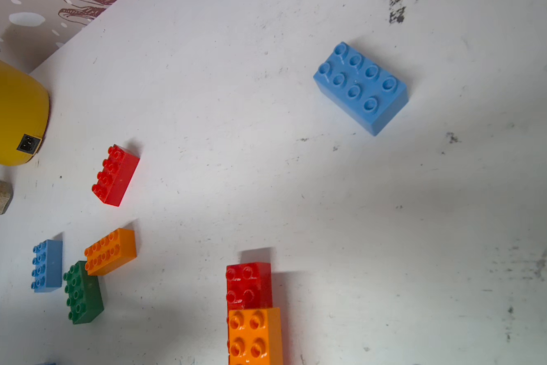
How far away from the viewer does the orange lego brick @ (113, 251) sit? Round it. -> About 30cm from the camera.
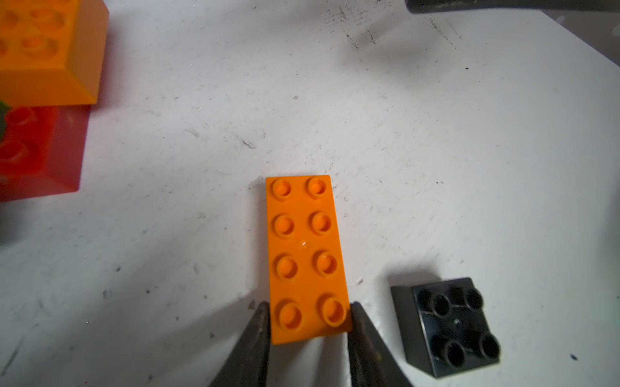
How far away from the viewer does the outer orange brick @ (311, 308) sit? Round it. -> About 8cm from the camera.
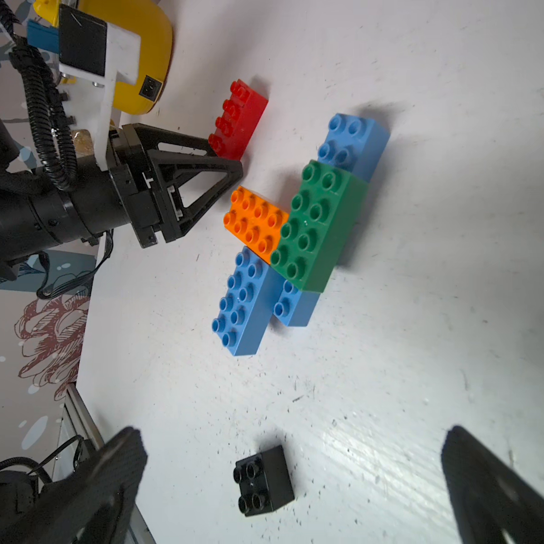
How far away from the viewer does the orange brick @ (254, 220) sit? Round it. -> About 21cm from the camera.
